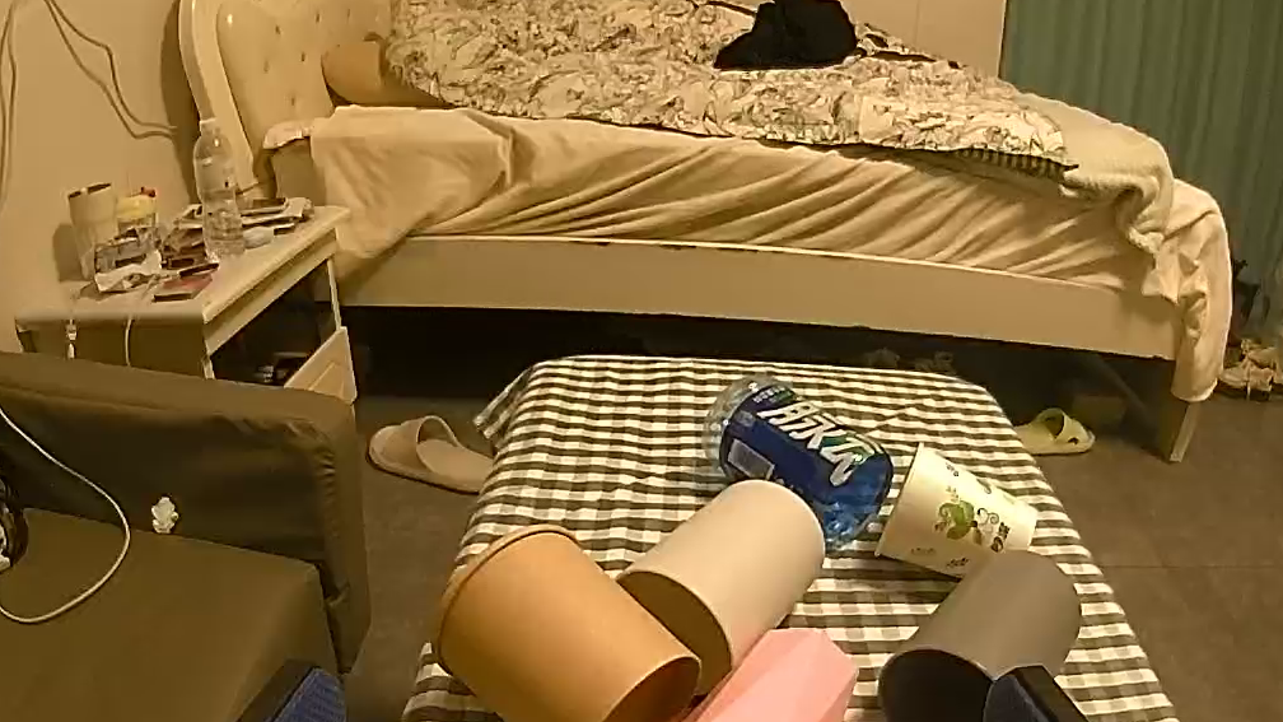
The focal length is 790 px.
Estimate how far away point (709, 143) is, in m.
1.301
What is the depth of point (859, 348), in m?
1.622
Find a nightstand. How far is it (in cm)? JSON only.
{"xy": [209, 303], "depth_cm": 88.0}
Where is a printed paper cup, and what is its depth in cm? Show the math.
Location: (953, 520)
Edges: (940, 576), (981, 478)
Size in pixels = sqrt((981 - 940)^2 + (576 - 478)^2) = 106 px
Physical size: about 6.0 cm
Distance = focal length * physical size / size in pixels = 790 * 6.0 / 106 = 44.7 cm
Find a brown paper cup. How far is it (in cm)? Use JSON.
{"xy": [565, 660], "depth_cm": 29.2}
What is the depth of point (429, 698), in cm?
35.1
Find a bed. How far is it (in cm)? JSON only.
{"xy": [756, 176], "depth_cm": 130.2}
